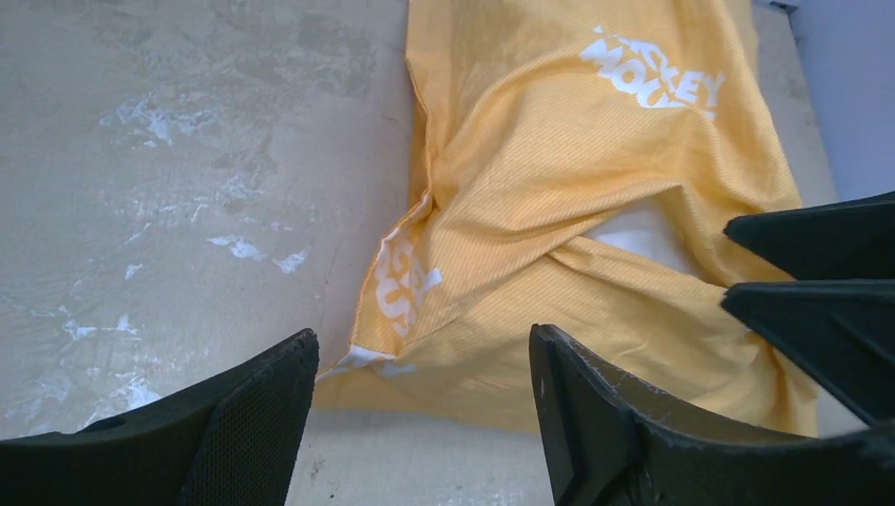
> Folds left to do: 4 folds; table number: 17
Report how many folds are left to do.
There are 4 folds left to do.
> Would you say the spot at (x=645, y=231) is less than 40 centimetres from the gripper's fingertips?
Yes
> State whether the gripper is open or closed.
The gripper is open.
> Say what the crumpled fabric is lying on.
a grey, scuffed flat surface
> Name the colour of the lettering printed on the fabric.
The lettering is white.
